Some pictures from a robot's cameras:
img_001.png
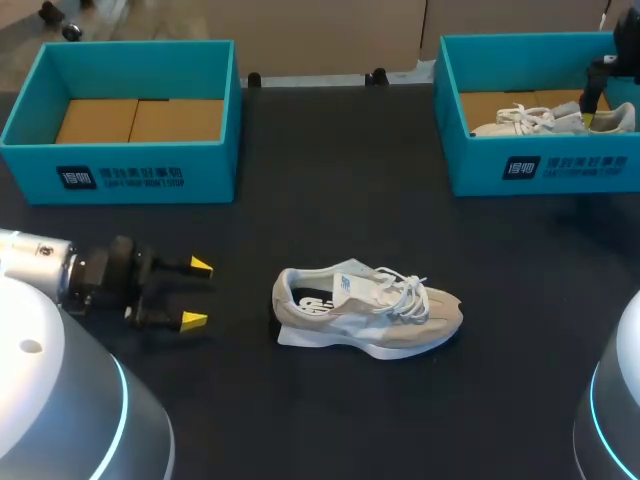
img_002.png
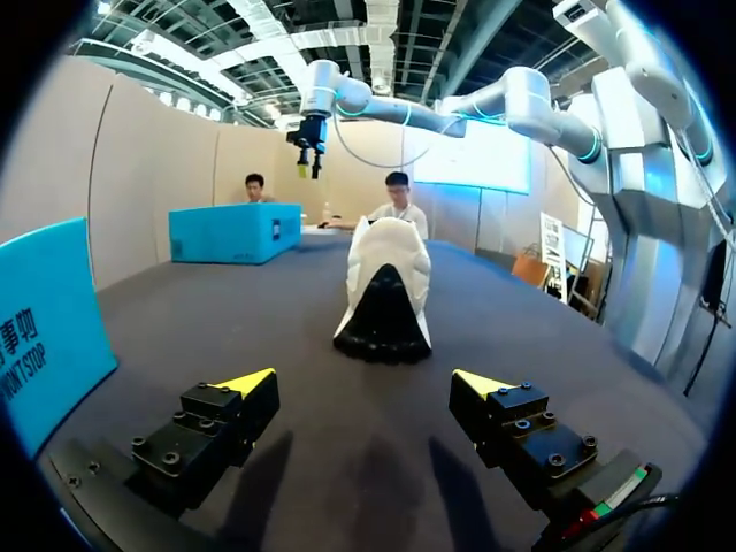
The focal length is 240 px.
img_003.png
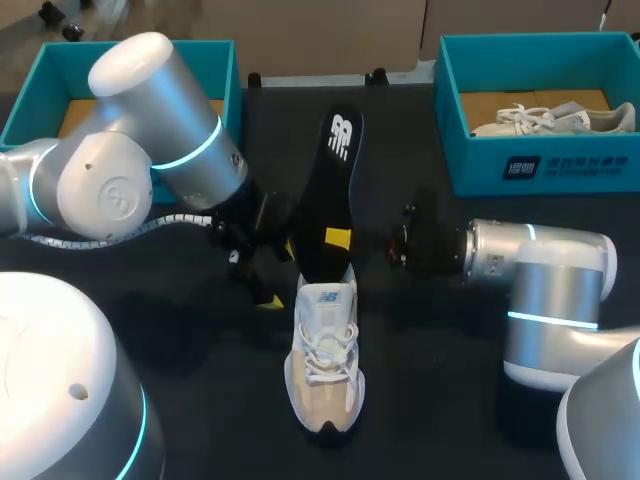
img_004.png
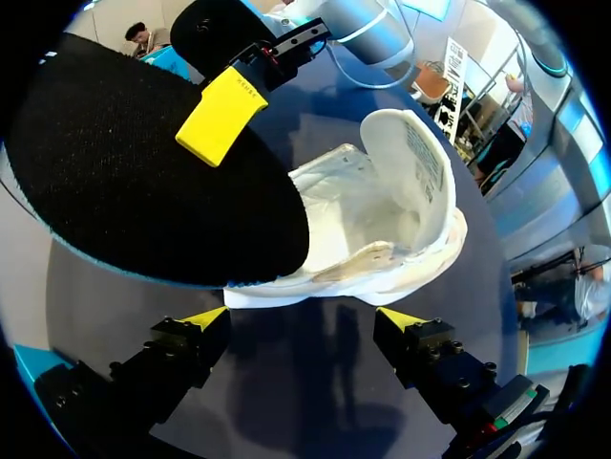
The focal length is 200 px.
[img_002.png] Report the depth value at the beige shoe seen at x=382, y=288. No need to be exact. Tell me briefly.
Looks like 8 inches.
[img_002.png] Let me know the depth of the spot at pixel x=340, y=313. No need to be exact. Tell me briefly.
Somewhere near 12 inches.
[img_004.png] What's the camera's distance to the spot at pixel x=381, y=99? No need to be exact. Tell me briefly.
Looks like 15 inches.
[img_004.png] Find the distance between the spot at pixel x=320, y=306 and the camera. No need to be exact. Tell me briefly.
It's roughly 8 inches from the lens.
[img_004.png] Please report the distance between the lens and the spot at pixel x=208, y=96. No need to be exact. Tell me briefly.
About 2 inches from the camera.
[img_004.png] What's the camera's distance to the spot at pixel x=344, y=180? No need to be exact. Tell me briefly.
Roughly 6 inches from the viewpoint.
